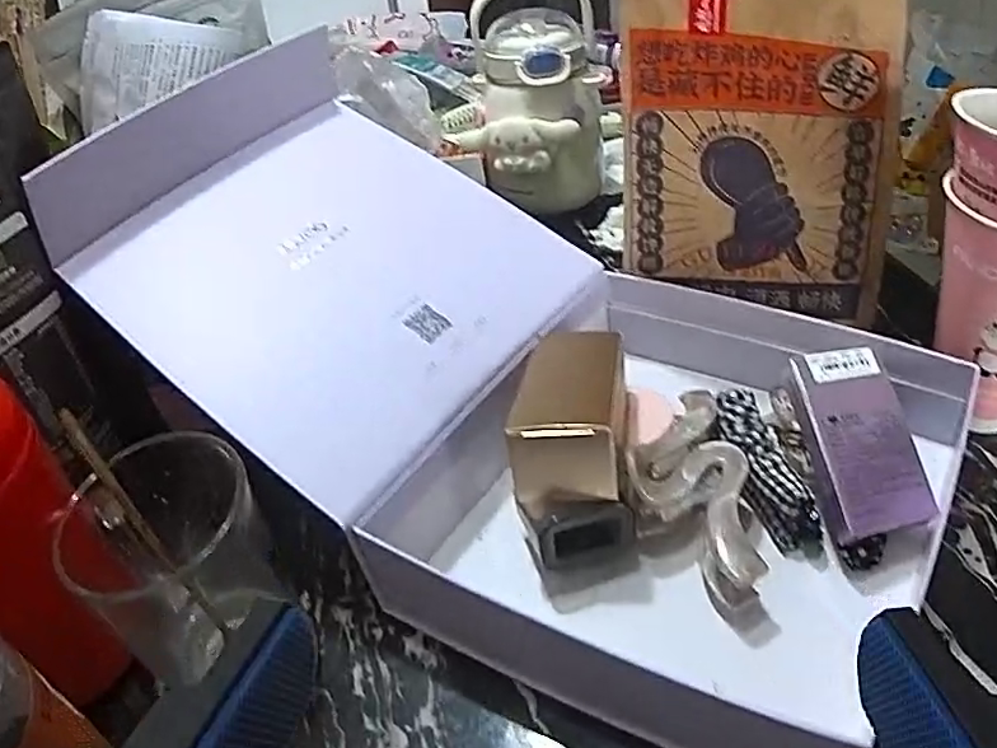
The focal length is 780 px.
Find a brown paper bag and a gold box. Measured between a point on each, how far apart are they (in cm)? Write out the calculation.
Brown paper bag: pixel (762, 78), depth: about 36.9 cm
Gold box: pixel (565, 428), depth: about 31.6 cm
Gap across the image: about 20.2 cm
Depth gap = 36.9 - 31.6 = 5.3 cm
Straight-line distance = sqrt(gap across the image^2 + depth gap^2) = sqrt(20.2^2 + 5.3^2) = 20.9 cm
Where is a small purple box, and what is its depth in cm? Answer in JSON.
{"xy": [853, 428], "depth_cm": 34.2}
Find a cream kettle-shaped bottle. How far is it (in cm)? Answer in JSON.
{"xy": [536, 78], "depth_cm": 54.4}
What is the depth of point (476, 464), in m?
0.381
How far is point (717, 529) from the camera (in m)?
0.321
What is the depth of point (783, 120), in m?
0.383
